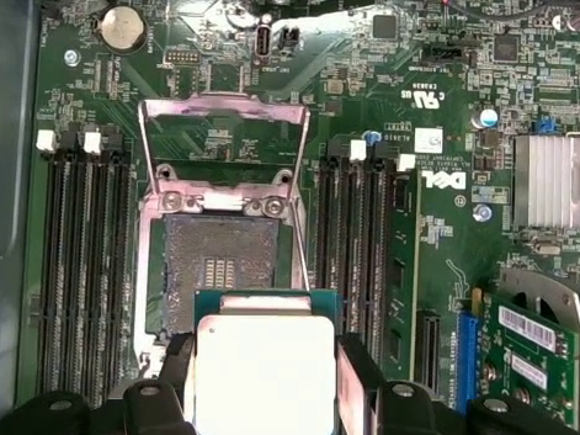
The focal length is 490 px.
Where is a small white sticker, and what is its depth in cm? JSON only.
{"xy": [522, 367], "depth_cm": 18.0}
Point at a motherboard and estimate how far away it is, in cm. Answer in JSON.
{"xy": [402, 154], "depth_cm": 20.9}
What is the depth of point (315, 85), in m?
0.230
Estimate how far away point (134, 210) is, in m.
0.225
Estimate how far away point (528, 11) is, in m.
0.222
